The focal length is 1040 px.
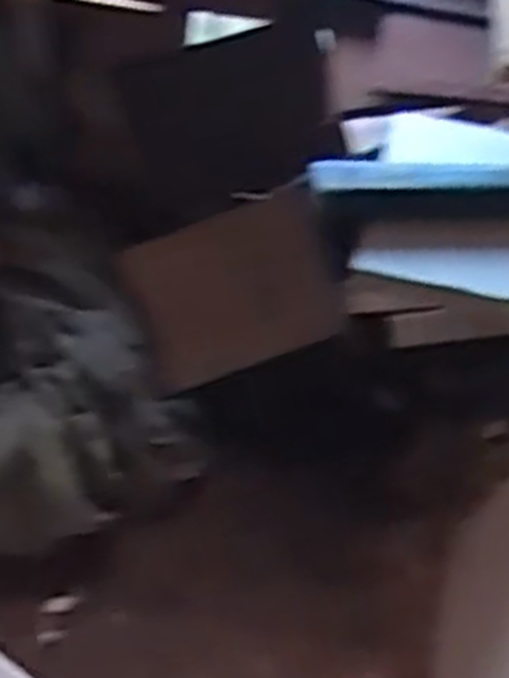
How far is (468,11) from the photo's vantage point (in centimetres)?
92.5

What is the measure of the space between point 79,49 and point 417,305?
1.816 ft

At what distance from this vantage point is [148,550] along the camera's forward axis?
1404 mm

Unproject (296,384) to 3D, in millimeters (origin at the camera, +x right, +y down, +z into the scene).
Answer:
(61, 61, 1455)

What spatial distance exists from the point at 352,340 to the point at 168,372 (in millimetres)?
259

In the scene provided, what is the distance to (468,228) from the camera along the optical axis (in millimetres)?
593

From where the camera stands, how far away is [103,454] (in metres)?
1.333

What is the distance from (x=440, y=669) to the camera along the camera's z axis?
126.2 cm

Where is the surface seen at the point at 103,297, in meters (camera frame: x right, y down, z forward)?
(-0.191, -0.055, 1.355)

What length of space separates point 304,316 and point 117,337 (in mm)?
240

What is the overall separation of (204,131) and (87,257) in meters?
0.237

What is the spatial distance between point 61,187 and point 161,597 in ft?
1.800

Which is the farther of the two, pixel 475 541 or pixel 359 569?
pixel 359 569

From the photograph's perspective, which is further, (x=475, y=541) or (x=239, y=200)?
(x=239, y=200)

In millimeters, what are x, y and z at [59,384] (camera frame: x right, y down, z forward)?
(-237, 53, 1320)

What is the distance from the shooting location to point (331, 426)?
4.790ft

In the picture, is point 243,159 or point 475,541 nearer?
point 475,541

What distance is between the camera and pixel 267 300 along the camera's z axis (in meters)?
1.332

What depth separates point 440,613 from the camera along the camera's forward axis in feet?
4.222

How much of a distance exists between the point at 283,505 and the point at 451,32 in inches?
29.71

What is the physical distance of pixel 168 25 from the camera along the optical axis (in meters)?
1.343
